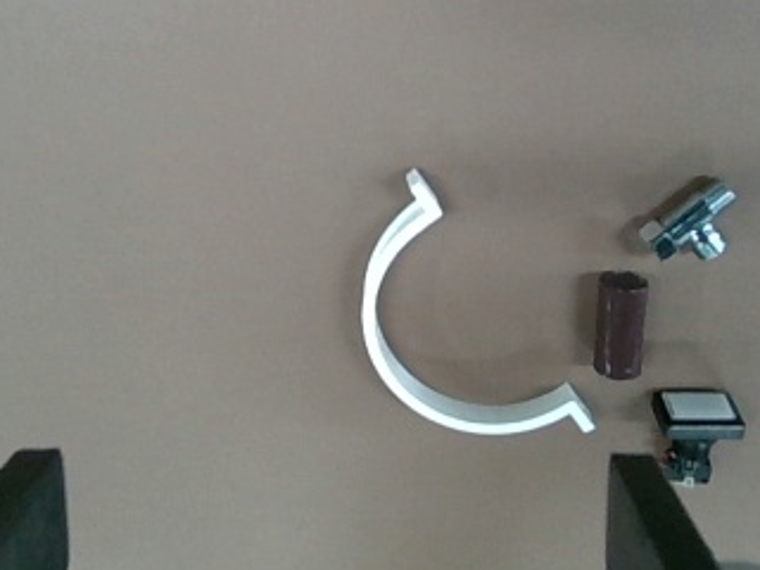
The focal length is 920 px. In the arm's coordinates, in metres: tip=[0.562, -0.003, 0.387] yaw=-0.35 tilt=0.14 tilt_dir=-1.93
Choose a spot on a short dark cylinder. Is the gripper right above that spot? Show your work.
Short dark cylinder: at (621, 290)
Going straight down, the gripper lands at: (377, 113)
Error right in the image ≈ 0.143 m
Error up in the image ≈ -0.107 m
Image right, in the arm's axes = (cos(yaw), sin(yaw)) = (cos(-0.35), sin(-0.35)) = (0.939, -0.343)
Image up, in the arm's axes = (-sin(yaw), cos(yaw)) = (0.343, 0.939)
Move = error right * image right + error up * image up = 0.143 * (0.939, -0.343) + (-0.107) * (0.343, 0.939) = (0.098, -0.150) m
New position = tip + move = (0.562, -0.003) + (0.098, -0.150) = (0.660, -0.153) m
Distance to move = sqrt(0.098^2 + (-0.150)^2) = 0.179 m
Lined up (within 0.02 m)? 0.179 >= 0.02, so no
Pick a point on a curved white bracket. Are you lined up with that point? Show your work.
Curved white bracket: at (554, 407)
Going straight down, the gripper lands at: (377, 113)
Error right in the image ≈ 0.107 m
Error up in the image ≈ -0.189 m
Image right, in the arm's axes = (cos(yaw), sin(yaw)) = (cos(-0.35), sin(-0.35)) = (0.939, -0.343)
Image up, in the arm's axes = (-sin(yaw), cos(yaw)) = (0.343, 0.939)
Move = error right * image right + error up * image up = 0.107 * (0.939, -0.343) + (-0.189) * (0.343, 0.939) = (0.036, -0.214) m
New position = tip + move = (0.562, -0.003) + (0.036, -0.214) = (0.598, -0.217) m
Distance to move = sqrt(0.036^2 + (-0.214)^2) = 0.217 m
Lined up (within 0.02 m)? 0.217 >= 0.02, so no
